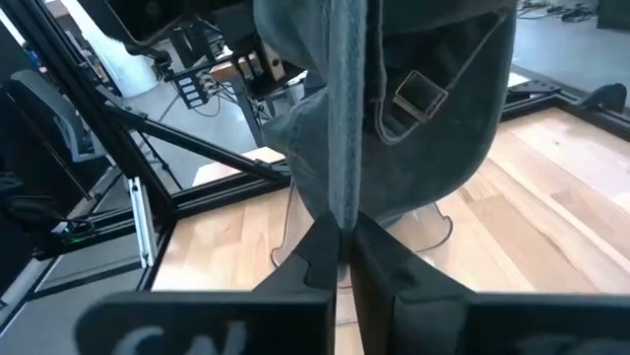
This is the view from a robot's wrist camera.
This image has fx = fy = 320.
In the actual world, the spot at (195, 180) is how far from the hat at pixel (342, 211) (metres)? 0.645
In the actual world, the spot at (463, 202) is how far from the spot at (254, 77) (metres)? 0.328
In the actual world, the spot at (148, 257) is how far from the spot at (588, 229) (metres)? 0.592
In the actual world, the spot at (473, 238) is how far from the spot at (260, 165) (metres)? 0.350
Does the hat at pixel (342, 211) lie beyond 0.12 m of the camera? no
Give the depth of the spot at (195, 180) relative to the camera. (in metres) 0.685
